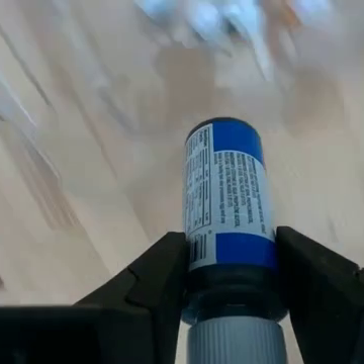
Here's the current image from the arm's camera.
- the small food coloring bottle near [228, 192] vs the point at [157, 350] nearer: the point at [157, 350]
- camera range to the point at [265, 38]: 23.3 cm
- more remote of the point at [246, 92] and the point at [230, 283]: the point at [246, 92]
